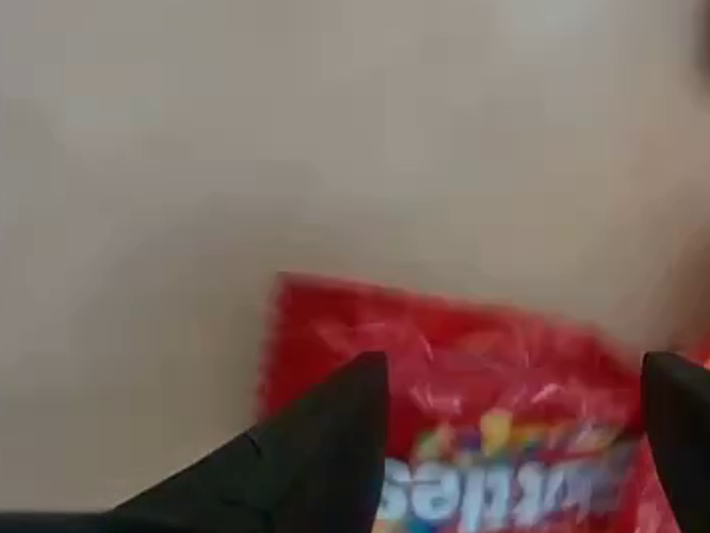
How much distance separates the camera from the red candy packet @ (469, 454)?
0.119 meters.
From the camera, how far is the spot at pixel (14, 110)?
0.117 meters.
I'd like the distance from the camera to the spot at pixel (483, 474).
0.120 meters.
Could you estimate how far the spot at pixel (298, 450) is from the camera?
0.072 meters.
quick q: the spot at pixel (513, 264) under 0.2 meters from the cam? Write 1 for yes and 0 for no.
1
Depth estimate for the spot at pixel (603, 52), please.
0.134 meters.
